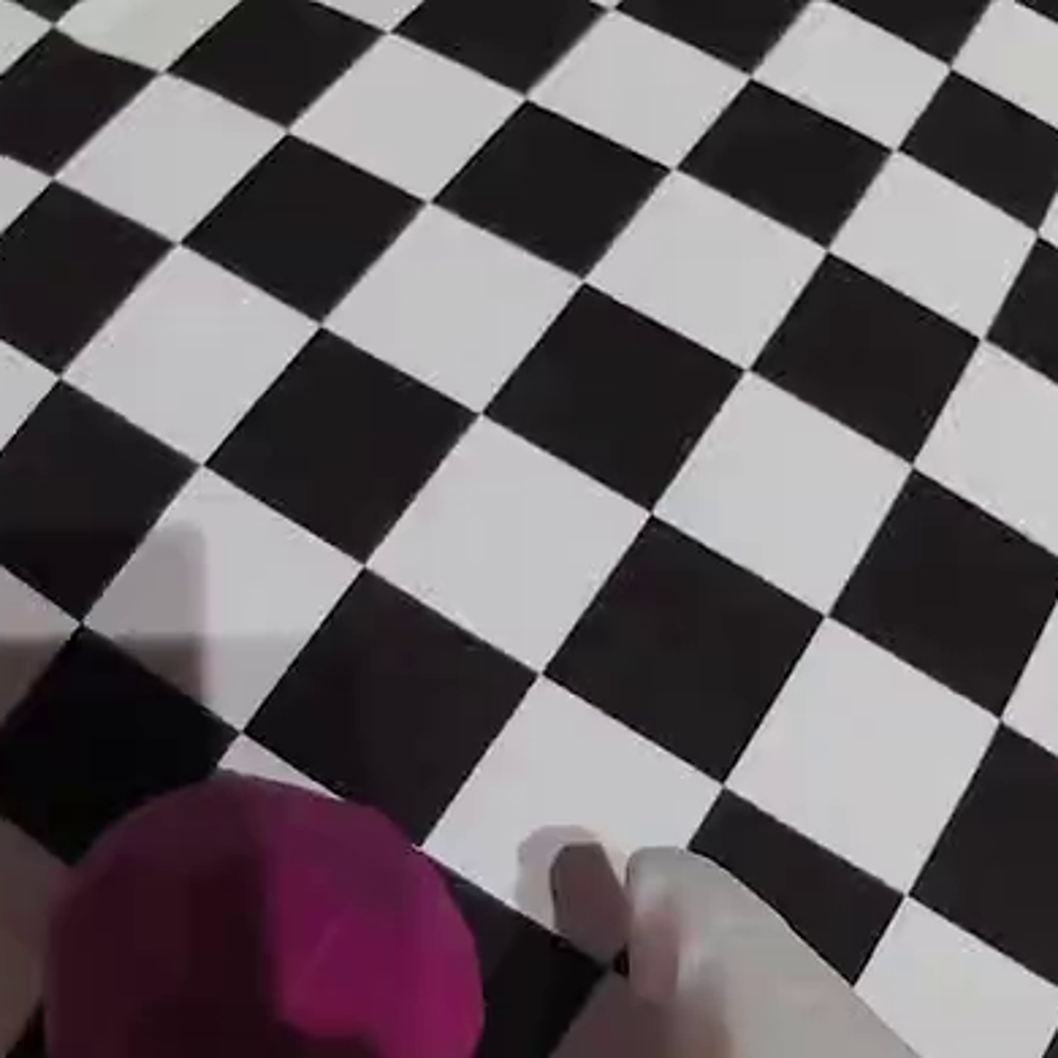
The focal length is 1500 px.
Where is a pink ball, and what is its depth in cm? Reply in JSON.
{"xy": [267, 977], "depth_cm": 9.7}
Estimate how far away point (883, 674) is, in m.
0.141
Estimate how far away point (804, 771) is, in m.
0.137
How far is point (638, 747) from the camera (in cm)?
13.8
